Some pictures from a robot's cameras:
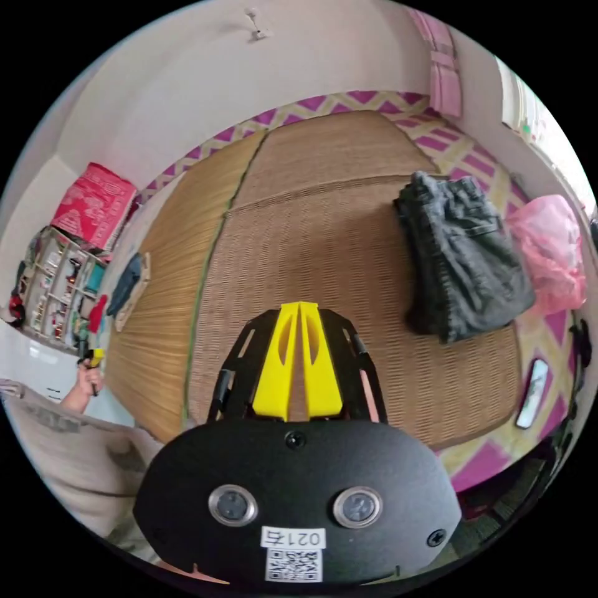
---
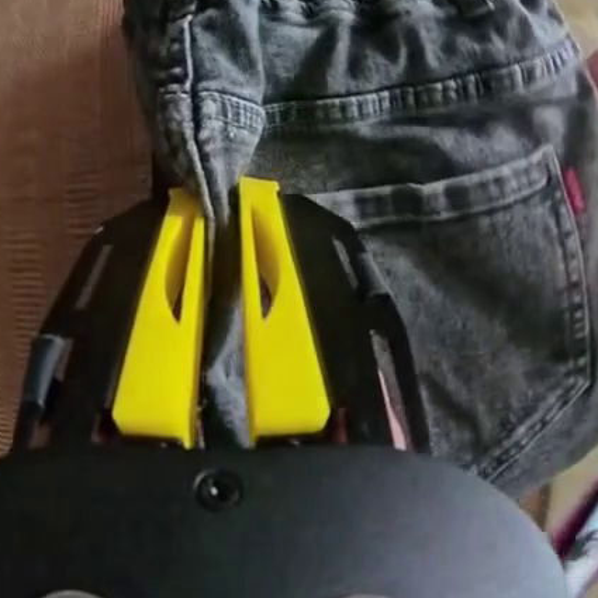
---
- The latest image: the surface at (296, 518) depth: 2.1 inches
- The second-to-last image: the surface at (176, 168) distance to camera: 46.7 inches
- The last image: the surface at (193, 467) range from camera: 2.2 inches
